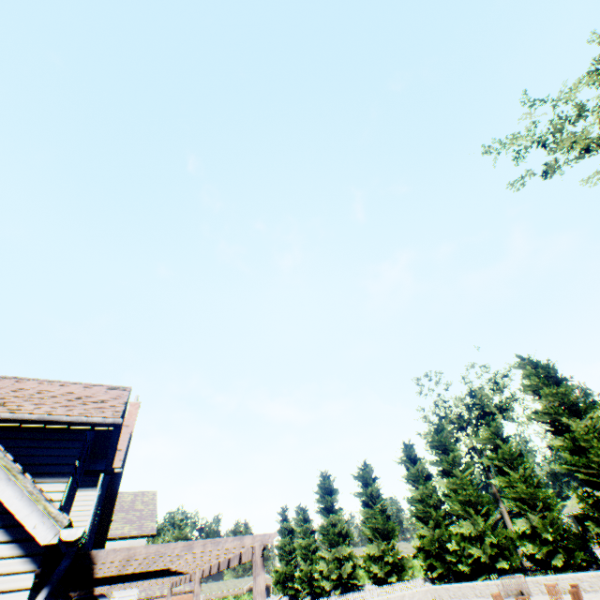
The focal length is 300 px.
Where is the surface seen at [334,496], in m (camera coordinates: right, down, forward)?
(4.70, 26.96, 41.19)

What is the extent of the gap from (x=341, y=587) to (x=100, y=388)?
43.4 metres

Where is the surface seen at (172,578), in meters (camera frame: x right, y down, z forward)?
(-4.11, 8.95, 9.62)

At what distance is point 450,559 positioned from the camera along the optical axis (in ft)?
86.4

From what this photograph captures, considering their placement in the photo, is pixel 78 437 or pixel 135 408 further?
pixel 135 408

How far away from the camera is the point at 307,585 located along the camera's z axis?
1558 inches

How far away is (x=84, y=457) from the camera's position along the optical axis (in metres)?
7.74

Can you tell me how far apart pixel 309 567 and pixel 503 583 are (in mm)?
30011

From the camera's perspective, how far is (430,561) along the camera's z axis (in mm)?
25984

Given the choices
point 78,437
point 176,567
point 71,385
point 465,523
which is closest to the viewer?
point 78,437

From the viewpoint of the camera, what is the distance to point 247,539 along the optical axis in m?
5.27

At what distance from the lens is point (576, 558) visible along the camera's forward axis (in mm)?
18891

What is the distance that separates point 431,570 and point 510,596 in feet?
31.3

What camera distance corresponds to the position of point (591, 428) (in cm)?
1947

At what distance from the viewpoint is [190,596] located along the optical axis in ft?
126

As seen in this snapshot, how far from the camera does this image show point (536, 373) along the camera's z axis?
23031 millimetres

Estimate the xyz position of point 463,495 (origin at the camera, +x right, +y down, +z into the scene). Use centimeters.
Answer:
(1362, 1627, 2497)

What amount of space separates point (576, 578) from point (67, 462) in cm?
2623

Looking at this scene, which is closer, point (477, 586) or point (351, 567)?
point (477, 586)

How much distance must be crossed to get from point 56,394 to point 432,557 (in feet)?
109

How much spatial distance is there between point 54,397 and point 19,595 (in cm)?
390

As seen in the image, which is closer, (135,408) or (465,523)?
(135,408)

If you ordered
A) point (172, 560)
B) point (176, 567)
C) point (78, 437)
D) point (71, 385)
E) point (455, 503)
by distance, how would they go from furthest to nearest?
point (455, 503) > point (71, 385) > point (176, 567) > point (78, 437) > point (172, 560)
